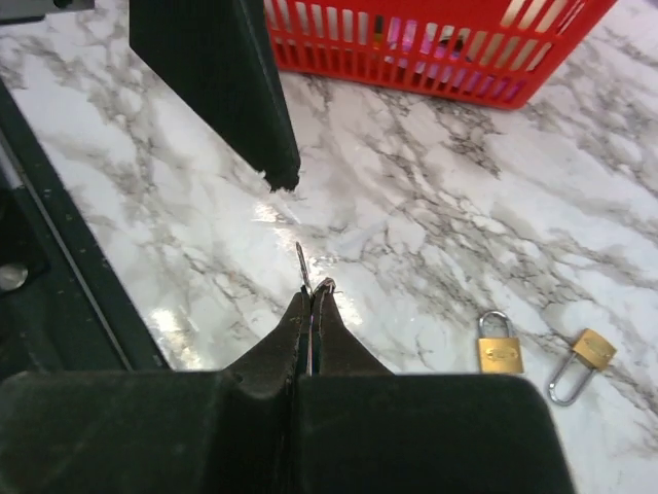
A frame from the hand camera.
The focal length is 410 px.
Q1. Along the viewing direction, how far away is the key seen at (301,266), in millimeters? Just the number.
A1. 395

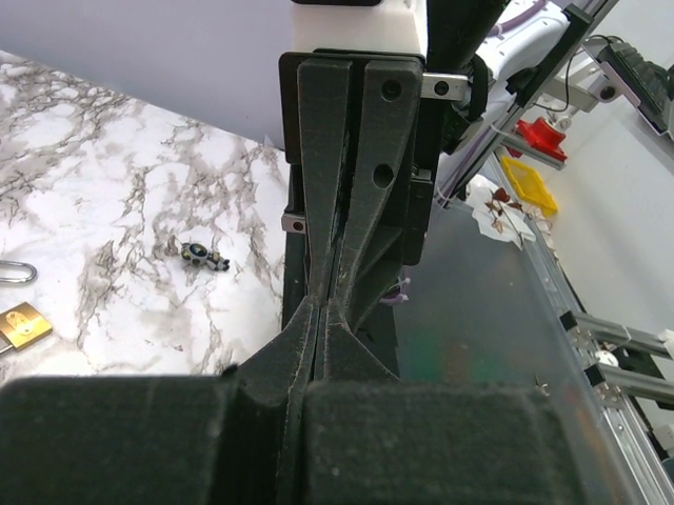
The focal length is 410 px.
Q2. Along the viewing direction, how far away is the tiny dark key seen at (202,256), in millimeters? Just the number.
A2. 486

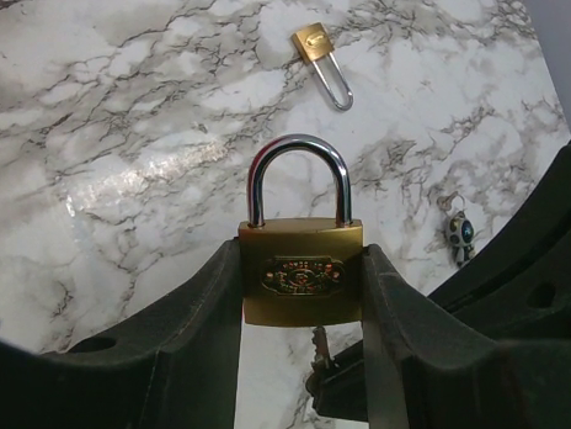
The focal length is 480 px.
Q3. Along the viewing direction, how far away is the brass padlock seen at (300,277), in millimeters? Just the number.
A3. 142

